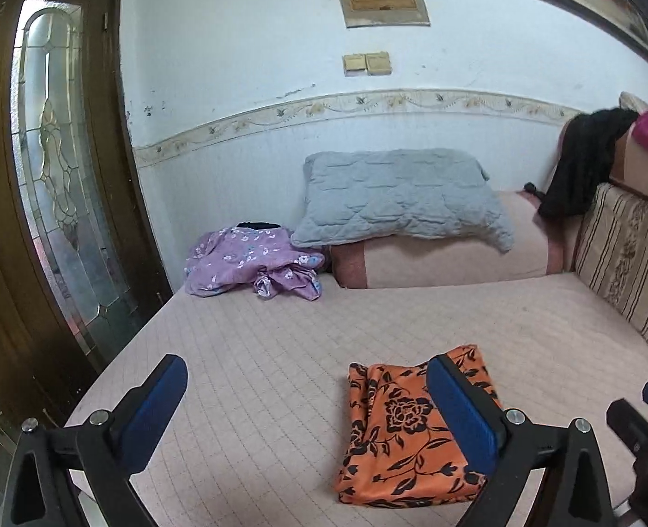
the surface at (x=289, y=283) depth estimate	76 cm.
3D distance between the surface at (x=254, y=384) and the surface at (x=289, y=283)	32 cm.
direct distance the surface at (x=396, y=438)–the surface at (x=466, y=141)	101 cm.
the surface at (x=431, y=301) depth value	71 cm.
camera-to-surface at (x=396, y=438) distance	31 cm.
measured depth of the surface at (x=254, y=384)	49 cm.
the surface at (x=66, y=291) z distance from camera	67 cm.
